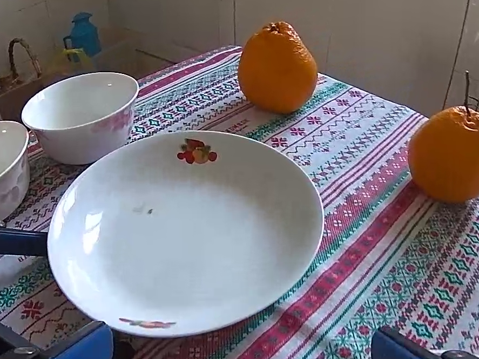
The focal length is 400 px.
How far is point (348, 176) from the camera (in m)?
0.33
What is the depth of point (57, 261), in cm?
23.1
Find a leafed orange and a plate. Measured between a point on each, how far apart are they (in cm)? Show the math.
Leafed orange: pixel (453, 153), depth: about 27.5 cm
Plate: pixel (183, 233), depth: about 28.7 cm
Offset across the image: about 21.3 cm
Depth offset = 28.7 - 27.5 = 1.2 cm
Straight-line distance = sqrt(offset across the image^2 + depth offset^2) = sqrt(21.3^2 + 1.2^2) = 21.3 cm
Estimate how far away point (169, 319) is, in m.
0.23
